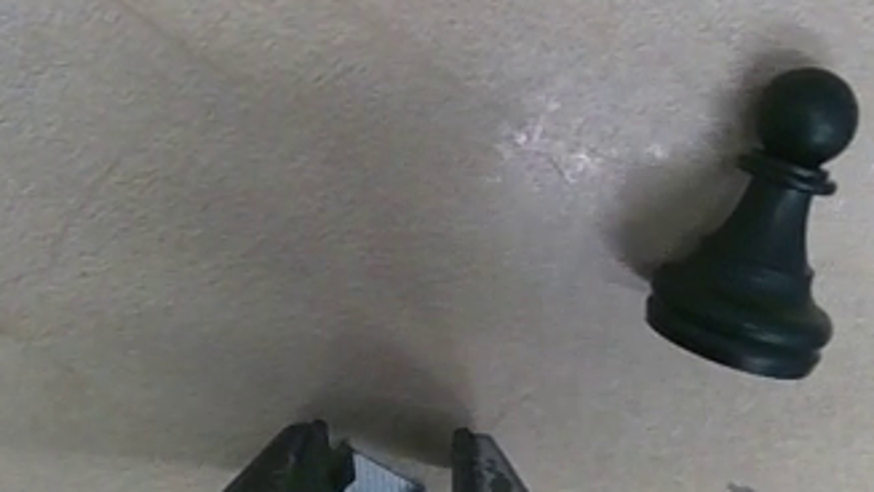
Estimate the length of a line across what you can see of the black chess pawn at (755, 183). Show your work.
Physical span ≈ 3.3 cm
Endpoints: (732, 367), (769, 81)
Span in pixels = sqrt((769 - 732)^2 + (367 - 81)^2) = 288 px
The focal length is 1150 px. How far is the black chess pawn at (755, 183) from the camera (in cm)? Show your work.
Distance from the camera = focal length * physical span / span in pixels = 1150 * 3.3 / 288 = 13.2 cm
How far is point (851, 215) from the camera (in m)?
0.140
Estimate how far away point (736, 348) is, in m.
0.132
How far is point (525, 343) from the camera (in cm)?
14.5
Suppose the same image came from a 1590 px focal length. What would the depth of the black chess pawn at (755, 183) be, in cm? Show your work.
Distance from the camera = focal length * physical span / span in pixels = 1590 * 3.3 / 288 = 18.2 cm
